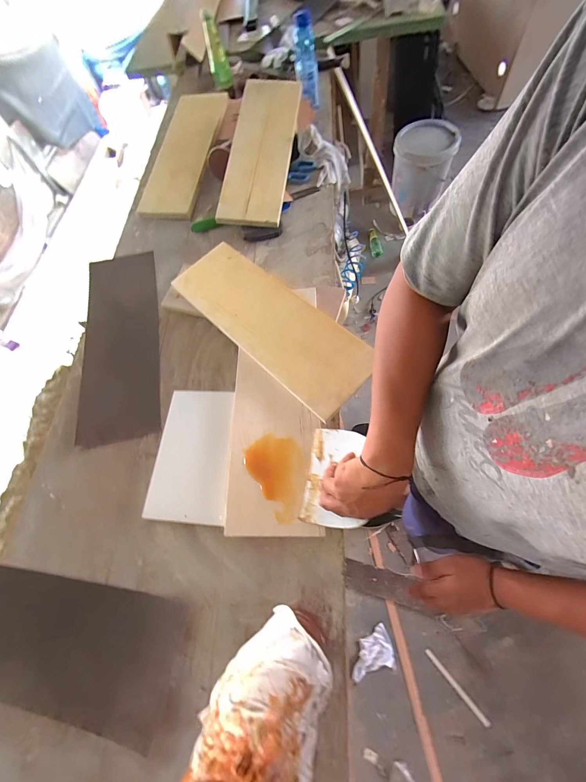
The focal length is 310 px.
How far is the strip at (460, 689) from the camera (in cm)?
98.1
